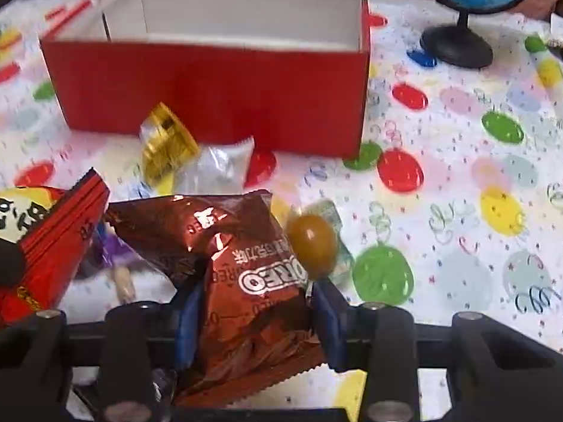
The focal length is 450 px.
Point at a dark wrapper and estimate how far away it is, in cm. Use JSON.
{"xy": [255, 339], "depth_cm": 12.9}
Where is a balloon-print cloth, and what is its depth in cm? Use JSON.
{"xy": [514, 191], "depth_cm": 34.3}
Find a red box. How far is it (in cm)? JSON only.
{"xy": [232, 80], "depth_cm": 33.3}
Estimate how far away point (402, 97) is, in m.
0.44
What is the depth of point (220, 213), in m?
0.15
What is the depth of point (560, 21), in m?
0.58
